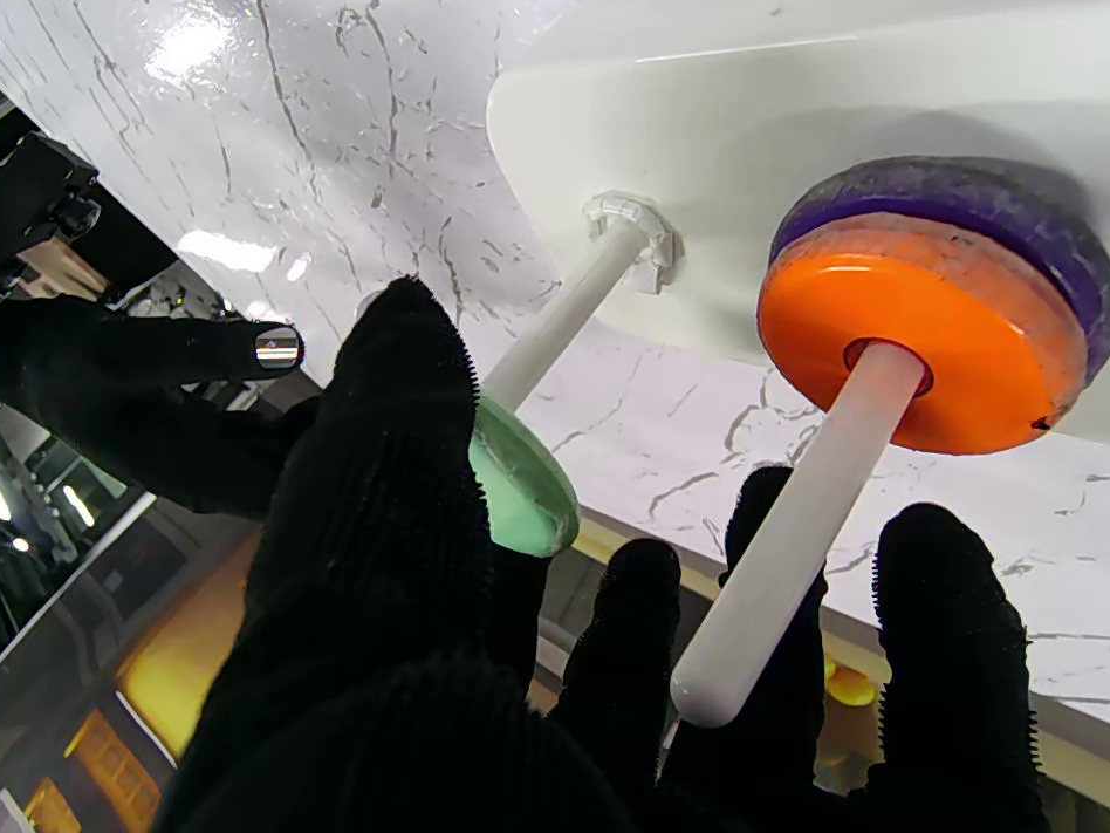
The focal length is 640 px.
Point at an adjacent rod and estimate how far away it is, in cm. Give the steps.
Position in the image: (793, 540)
Endpoints: (688, 722), (901, 350)
Apparent span = √((901 − 688)² + (722 − 350)²) = 429 px
Actual span ≈ 6.4 cm
Distance from the camera = focal length × actual span / apparent span = 640 × 6.4 / 429 = 9.5 cm
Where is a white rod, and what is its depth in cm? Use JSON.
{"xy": [559, 322], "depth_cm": 14.6}
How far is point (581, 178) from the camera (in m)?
0.151
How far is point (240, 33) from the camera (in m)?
0.258
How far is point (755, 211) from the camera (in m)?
0.128
